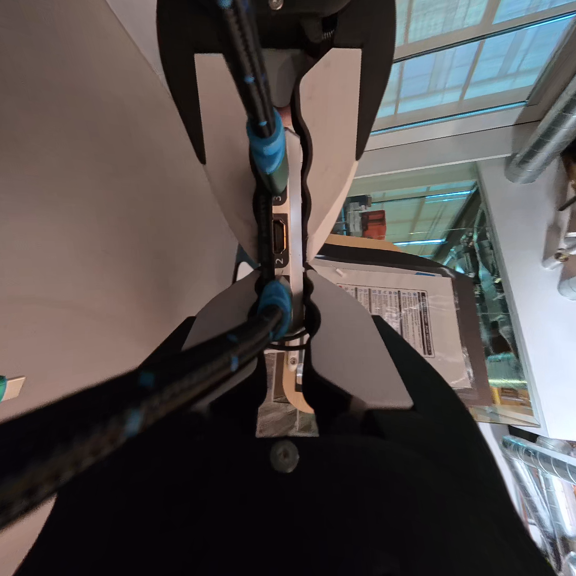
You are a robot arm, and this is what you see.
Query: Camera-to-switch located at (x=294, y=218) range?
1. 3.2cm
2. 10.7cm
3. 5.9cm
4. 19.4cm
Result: 2
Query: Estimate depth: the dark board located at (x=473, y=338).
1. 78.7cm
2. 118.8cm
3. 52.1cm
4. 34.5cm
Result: 3
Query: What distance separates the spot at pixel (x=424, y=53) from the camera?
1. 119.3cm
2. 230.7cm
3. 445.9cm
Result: 2
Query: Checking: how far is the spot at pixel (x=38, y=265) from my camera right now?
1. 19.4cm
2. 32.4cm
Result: 1
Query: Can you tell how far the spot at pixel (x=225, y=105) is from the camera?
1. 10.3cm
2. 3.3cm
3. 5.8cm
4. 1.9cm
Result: 1
